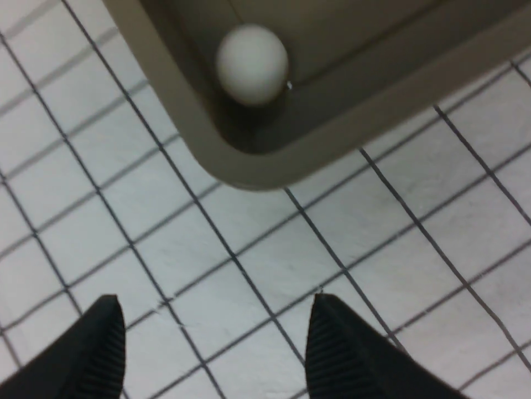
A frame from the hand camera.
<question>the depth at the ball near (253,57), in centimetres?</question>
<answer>27.5 cm</answer>
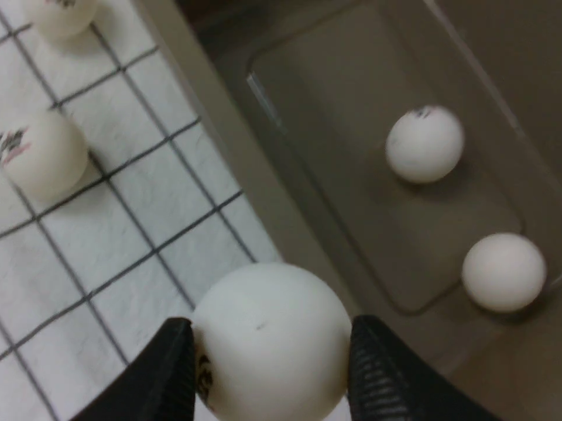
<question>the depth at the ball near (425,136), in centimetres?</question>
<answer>28.4 cm</answer>
